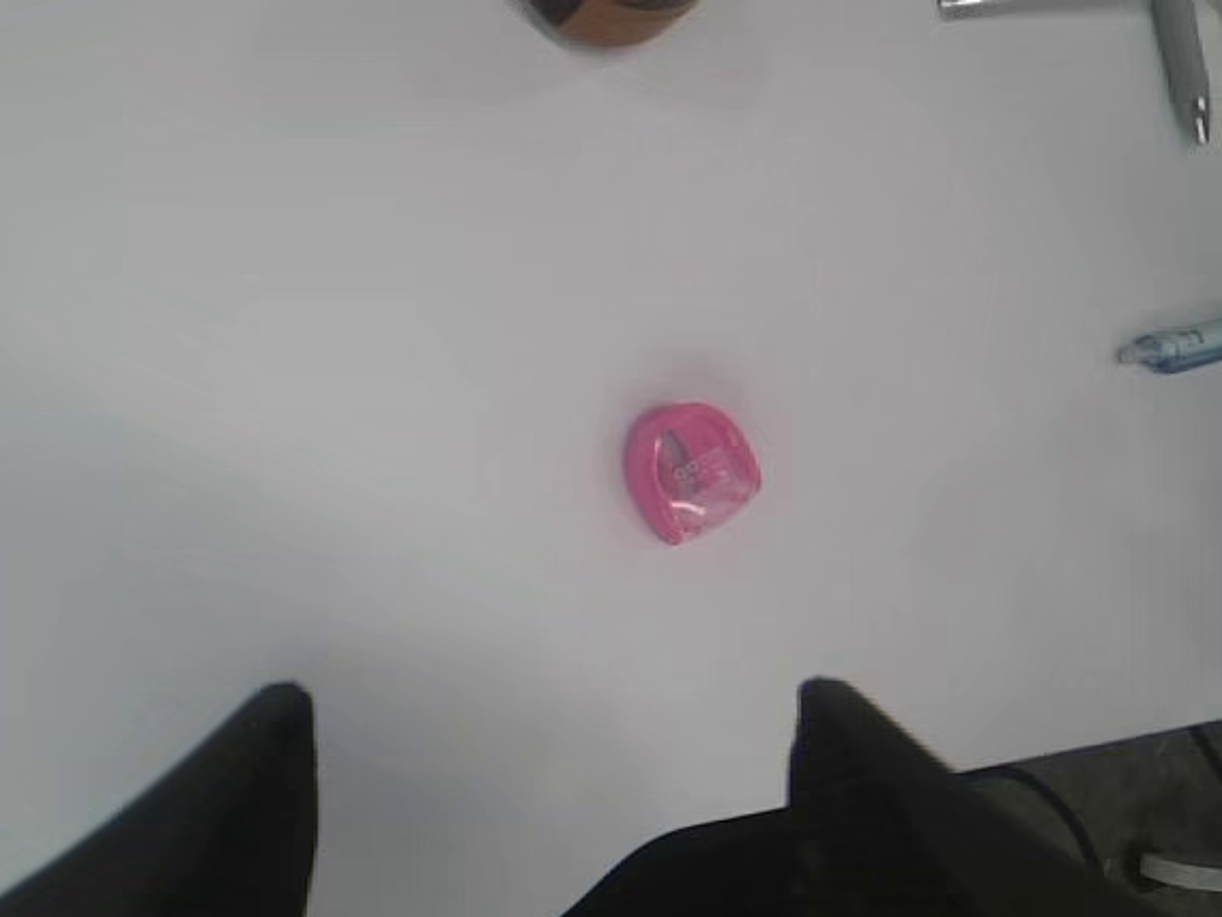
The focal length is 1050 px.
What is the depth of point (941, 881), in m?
0.080
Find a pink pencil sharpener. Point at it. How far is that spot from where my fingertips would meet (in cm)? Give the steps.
Where the fingertips would meet: at (556, 758), depth ≈ 12.0 cm
Pink pencil sharpener: at (692, 473), depth ≈ 31.8 cm
Forward = object depth - fingertip depth = 31.8 - 12.0 = 19.8 cm
Right of the fingertips ≈ 4.5 cm
Down from the fingertips ≈ -3.4 cm
Straight-line distance = √(forward² + right² + down²) = √(19.8² + 4.5² + (-3.4)²) = 20.6 cm
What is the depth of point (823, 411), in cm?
34.7
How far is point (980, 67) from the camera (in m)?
0.360
